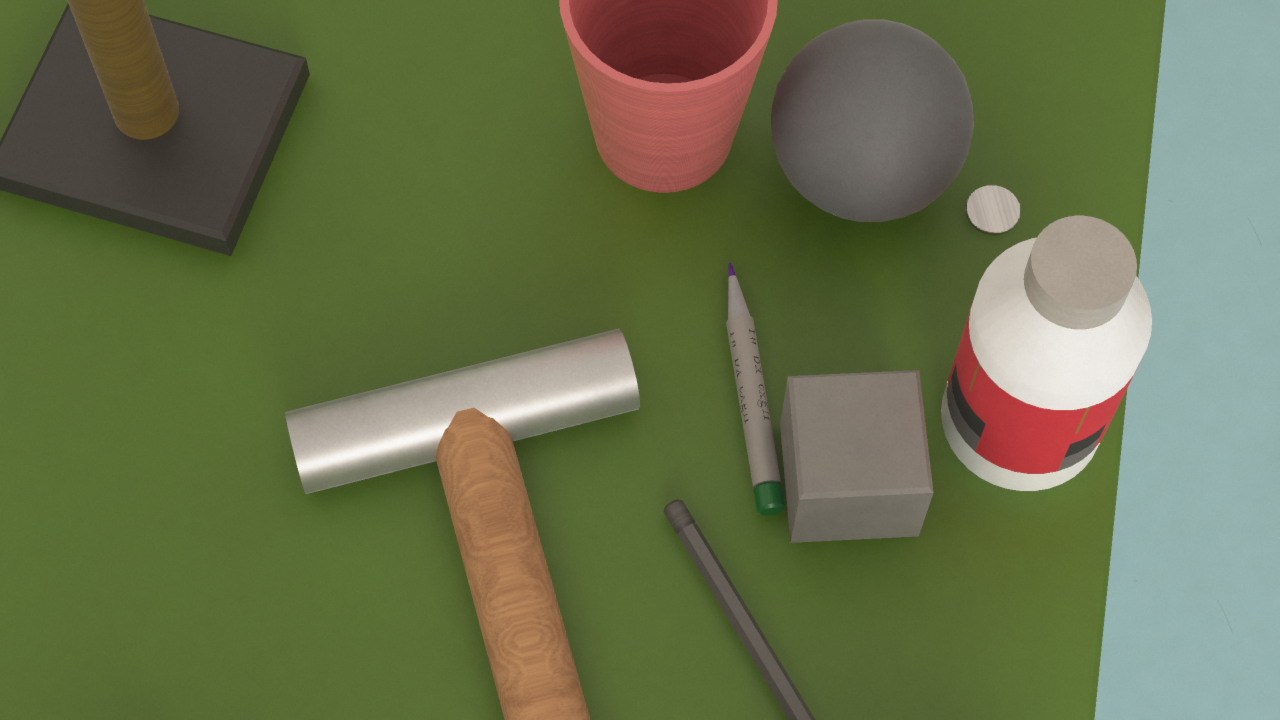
Judging from the image, how far is the cube located at x=855, y=456 from the coin located at x=993, y=210 in cm?
Answer:
13 centimeters.
Could you check which is nearer to the camera, the cup located at x=666, y=48 or the bottle located at x=1046, y=355?
Answer:
The bottle.
How far away from the viewer does the coin located at x=993, y=210 sit in cm?
Answer:
78 centimeters.
Quick one: depth of the cube located at x=855, y=456 in cm?
Answer:
70 centimeters.
what depth is the surface at x=1034, y=456 at
Give it in cm.
Answer:
71 centimeters.
Depth estimate for the surface at x=7, y=320, please. Give it in cm.
Answer:
76 centimeters.
What distance separates the surface at x=476, y=454 from the camera in cm?
Answer:
72 centimeters.
What distance is there between the cup located at x=666, y=48 and the surface at x=7, y=320 in cm?
Answer:
24 centimeters.
